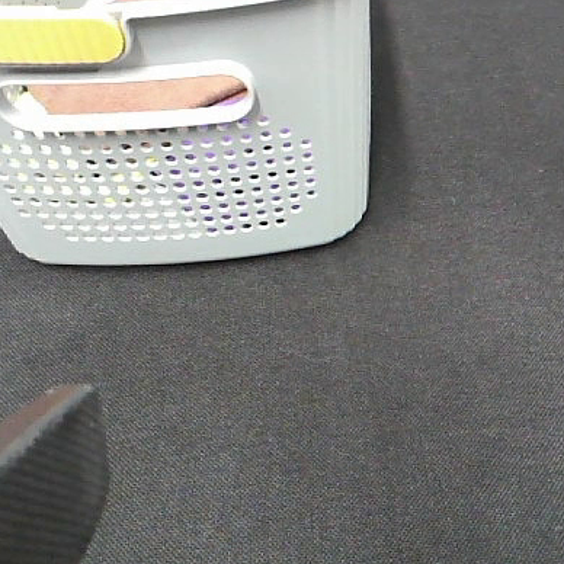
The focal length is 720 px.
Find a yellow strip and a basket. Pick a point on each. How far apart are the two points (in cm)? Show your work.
Yellow strip: at (13, 34), depth ≈ 29.4 cm
Basket: at (195, 144), depth ≈ 35.7 cm
Gap across the image ≈ 6.7 cm
Depth gap = 35.7 − 29.4 = 6.3 cm
Total distance = √(gap across the image² + depth gap²) = √(6.7² + 6.3²) = 9.2 cm
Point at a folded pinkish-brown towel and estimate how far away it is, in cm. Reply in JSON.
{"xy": [135, 93], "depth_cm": 33.9}
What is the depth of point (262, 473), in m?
0.356
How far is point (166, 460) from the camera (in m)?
0.362
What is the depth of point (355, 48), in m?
0.341
